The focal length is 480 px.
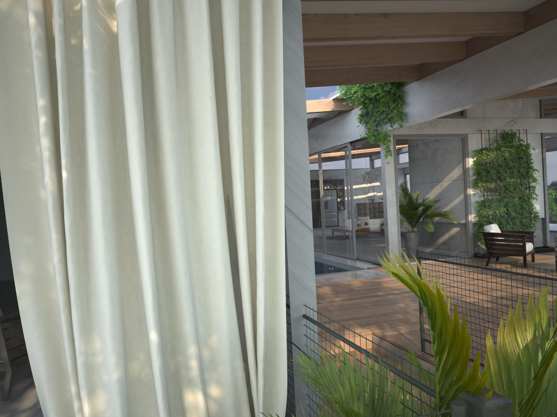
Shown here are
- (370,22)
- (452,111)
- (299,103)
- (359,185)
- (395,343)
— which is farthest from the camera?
(359,185)

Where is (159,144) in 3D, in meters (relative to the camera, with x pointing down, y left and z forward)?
(-0.26, 0.49, 1.98)

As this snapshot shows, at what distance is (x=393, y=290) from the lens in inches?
283

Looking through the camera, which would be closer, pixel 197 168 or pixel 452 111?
pixel 197 168

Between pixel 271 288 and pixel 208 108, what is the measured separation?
86 cm

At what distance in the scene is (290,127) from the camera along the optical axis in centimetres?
232

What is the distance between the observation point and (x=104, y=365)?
6.01 ft

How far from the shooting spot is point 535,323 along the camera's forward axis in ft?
4.67

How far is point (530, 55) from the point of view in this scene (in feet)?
20.0

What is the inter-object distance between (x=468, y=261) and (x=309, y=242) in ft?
27.4

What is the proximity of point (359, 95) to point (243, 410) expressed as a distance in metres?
8.18

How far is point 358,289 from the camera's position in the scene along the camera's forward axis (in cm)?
743

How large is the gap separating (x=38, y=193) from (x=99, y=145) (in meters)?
0.35

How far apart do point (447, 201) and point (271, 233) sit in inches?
343

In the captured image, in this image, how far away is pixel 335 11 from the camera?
5334 mm

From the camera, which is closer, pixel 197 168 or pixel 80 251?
pixel 80 251

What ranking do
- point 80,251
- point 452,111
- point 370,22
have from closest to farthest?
point 80,251, point 370,22, point 452,111

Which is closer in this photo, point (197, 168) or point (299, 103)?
point (197, 168)

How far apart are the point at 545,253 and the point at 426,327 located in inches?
266

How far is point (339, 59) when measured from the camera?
261 inches

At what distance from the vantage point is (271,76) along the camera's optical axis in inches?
86.1

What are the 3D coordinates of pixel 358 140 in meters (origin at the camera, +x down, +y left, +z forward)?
(-1.54, -1.79, 10.86)

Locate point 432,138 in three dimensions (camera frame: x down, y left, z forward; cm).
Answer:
(-146, -320, 1005)
